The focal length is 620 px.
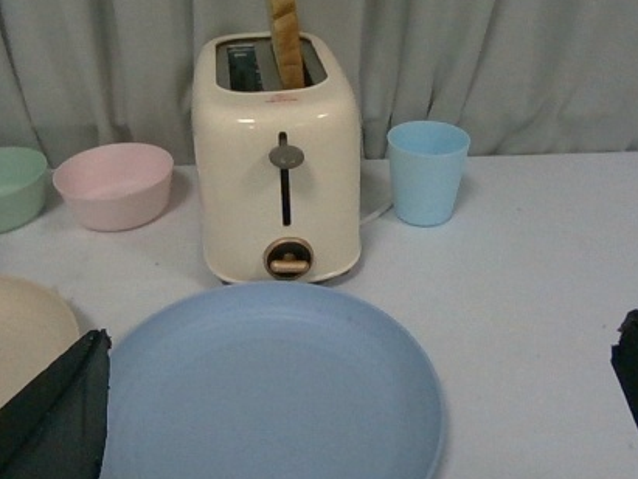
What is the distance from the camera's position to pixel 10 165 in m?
0.659

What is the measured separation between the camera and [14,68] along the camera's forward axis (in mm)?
629

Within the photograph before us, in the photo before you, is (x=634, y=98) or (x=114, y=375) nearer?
(x=114, y=375)

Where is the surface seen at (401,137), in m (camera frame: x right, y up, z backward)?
(0.081, 0.103, -0.616)

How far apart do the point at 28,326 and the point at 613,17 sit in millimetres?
620

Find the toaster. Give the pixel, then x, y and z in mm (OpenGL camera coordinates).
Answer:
[278, 180], at (-30, 44, -453)

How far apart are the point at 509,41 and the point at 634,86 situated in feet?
0.523

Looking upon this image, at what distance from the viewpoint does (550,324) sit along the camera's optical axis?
0.496m

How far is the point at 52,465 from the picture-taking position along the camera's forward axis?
0.260 feet

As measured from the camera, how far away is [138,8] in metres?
0.579

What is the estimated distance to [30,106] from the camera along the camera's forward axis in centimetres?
65.1

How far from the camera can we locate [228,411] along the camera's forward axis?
1.354ft

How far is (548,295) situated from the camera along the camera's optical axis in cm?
52.5

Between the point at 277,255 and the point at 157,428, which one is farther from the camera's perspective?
the point at 277,255

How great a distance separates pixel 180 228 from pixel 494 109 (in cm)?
36.5

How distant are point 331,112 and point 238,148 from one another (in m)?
0.072

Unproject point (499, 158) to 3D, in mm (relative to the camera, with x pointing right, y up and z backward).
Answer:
(211, 96, -735)

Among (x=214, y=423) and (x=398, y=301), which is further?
(x=398, y=301)
